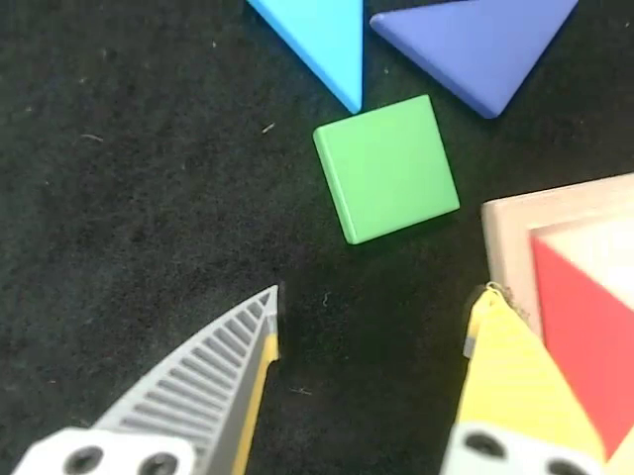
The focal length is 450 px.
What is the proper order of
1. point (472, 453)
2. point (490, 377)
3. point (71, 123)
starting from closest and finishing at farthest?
1. point (472, 453)
2. point (490, 377)
3. point (71, 123)

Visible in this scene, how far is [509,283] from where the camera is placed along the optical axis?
13.9 centimetres

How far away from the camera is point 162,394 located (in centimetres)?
9.0

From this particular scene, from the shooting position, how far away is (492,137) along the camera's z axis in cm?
14.2

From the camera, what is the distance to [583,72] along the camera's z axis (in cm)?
14.3

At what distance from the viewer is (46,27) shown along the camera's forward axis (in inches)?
4.92

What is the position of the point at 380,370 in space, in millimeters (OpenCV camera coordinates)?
(24, 44, 145)

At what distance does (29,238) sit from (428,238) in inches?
4.67

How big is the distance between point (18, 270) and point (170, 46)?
0.078m

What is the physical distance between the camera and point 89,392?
13.5cm

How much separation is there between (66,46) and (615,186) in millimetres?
169

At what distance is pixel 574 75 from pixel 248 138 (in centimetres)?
10.5

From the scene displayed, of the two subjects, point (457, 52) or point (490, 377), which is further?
point (457, 52)

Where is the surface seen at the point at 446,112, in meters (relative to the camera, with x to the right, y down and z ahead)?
(0.043, -0.037, 0.140)

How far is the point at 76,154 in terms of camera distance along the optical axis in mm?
129

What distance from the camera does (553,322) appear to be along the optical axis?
0.435ft

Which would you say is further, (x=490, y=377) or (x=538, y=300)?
(x=538, y=300)
